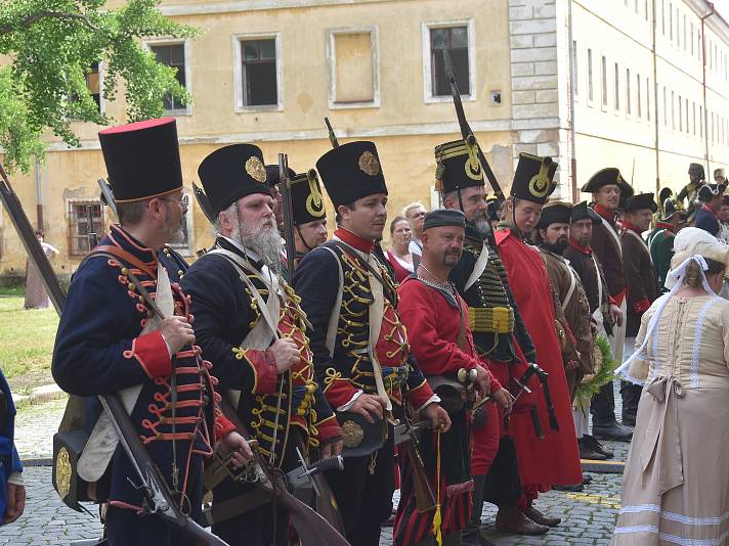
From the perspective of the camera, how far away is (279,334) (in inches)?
195

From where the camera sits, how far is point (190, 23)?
2960cm

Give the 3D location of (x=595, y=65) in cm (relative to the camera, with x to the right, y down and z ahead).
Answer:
(675, -606, 3468)

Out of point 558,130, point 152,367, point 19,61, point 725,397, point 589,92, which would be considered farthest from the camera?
point 589,92

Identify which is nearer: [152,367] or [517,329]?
[152,367]

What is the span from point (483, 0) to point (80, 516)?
22.4 meters

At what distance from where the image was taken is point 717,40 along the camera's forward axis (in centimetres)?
6242

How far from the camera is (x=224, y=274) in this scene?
4850 mm

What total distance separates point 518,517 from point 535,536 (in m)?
0.17

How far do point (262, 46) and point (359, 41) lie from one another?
2.52m

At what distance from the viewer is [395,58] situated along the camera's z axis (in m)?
28.8

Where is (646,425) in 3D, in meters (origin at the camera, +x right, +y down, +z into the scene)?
(1.55, 0.84, 6.51)

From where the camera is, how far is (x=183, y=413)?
4.12 meters

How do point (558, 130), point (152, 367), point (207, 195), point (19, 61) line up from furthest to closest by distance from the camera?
point (558, 130)
point (19, 61)
point (207, 195)
point (152, 367)

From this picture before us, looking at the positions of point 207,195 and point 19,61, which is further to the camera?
point 19,61

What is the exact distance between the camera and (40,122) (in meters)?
21.9

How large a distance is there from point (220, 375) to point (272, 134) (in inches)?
1002

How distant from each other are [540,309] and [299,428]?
3.31 metres

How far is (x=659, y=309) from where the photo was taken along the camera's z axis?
6.54 metres

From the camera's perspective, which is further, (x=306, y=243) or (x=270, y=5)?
(x=270, y=5)

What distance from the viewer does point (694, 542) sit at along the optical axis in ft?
20.2

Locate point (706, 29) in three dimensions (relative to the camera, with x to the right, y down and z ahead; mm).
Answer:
(16902, -12052, 58471)

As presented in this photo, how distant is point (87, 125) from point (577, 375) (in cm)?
2375
